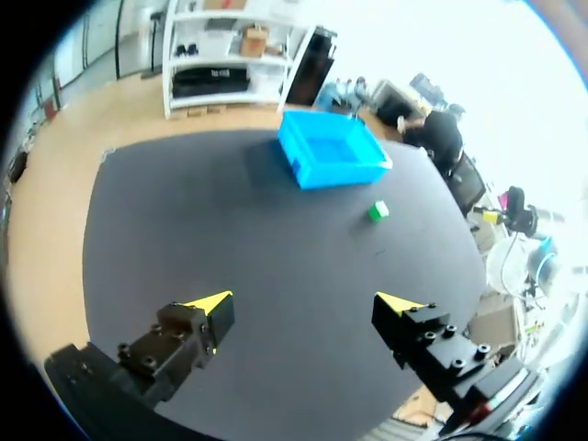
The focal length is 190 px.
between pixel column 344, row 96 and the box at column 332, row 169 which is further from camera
pixel column 344, row 96

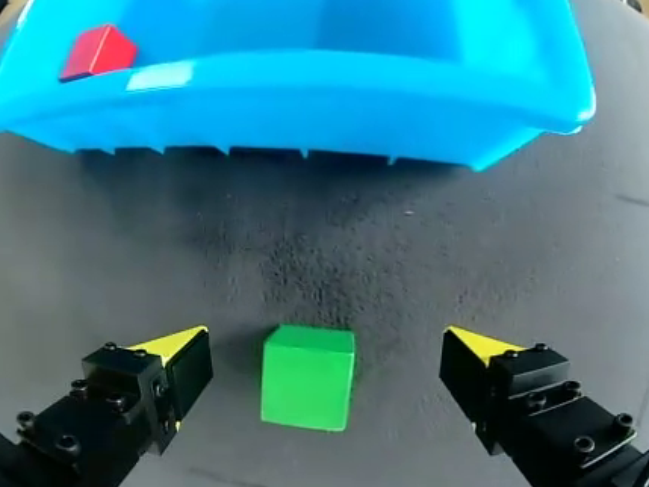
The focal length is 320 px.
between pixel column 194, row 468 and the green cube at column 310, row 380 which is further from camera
pixel column 194, row 468

